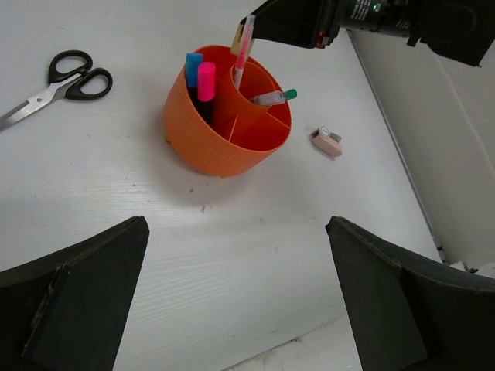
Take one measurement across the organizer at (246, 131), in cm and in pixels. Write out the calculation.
Real size ≈ 14.3 cm
Edges: (189, 164), (262, 67)
Size in pixels = √((262 − 189)² + (164 − 67)²) = 121 px
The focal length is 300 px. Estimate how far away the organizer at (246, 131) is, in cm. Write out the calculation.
Depth = focal length × real size / size in pixels = 300 × 14.3 / 121 = 35.5 cm
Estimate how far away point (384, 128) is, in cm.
74.8
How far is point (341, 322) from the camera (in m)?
0.438
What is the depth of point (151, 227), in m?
0.336
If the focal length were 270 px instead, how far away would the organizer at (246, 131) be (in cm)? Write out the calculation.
Depth = focal length × real size / size in pixels = 270 × 14.3 / 121 = 31.9 cm
